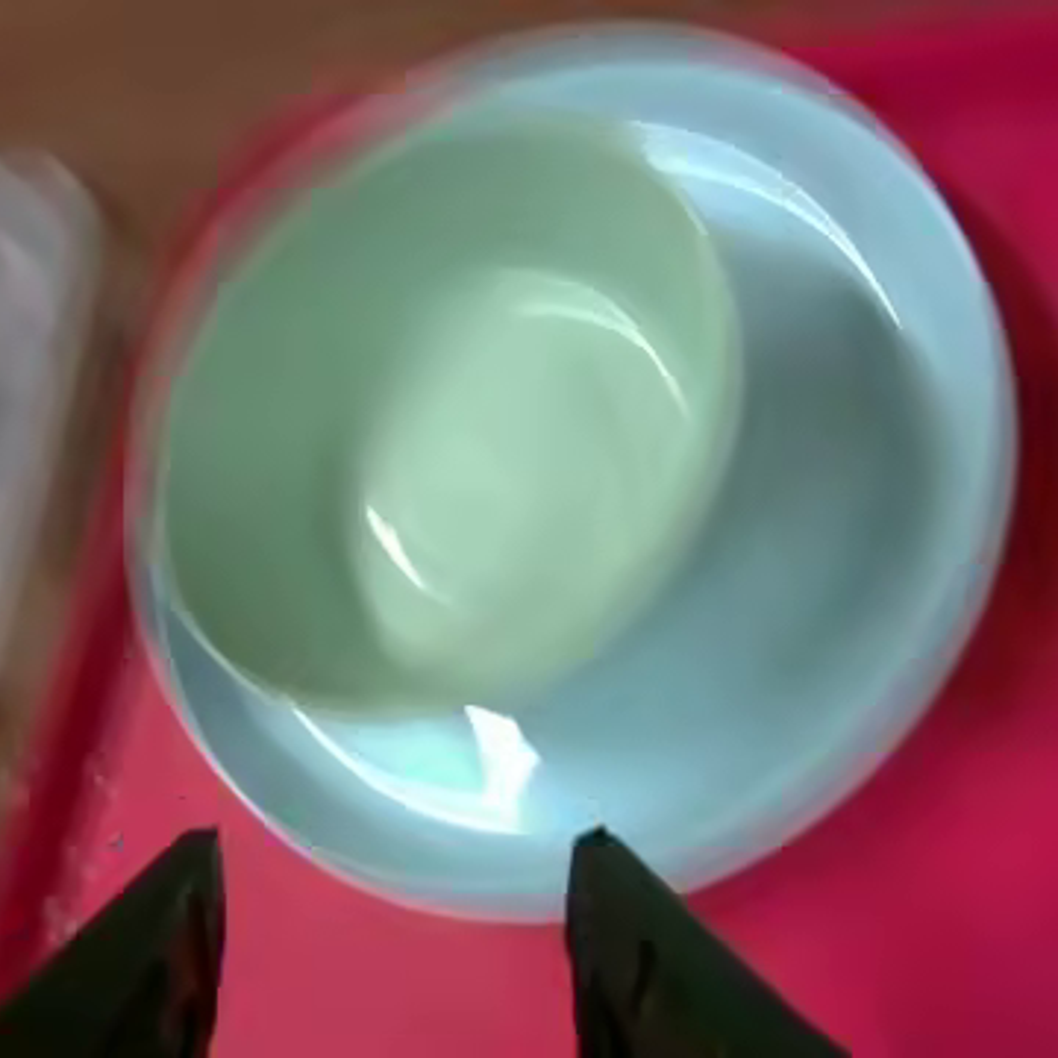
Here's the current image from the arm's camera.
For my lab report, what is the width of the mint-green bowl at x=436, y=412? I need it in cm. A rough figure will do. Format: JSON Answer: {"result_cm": 12}
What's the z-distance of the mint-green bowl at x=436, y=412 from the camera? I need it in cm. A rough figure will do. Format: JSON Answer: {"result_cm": 22}
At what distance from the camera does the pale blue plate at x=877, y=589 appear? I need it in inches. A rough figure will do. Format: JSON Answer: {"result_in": 6}
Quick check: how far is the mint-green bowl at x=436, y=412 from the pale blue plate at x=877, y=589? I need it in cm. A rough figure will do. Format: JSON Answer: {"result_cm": 10}
